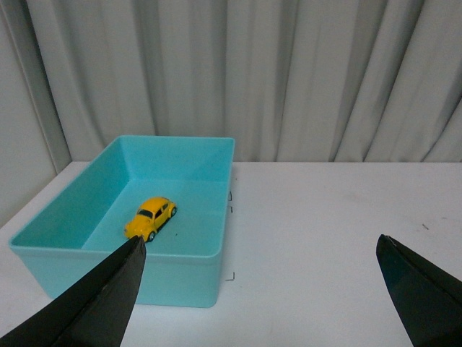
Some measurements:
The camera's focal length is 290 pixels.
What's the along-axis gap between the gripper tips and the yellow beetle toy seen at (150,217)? ~0.270 m.
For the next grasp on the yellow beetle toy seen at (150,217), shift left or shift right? Left.
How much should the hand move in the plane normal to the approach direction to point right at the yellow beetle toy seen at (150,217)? Left by 0.130 m, then down by 0.202 m.
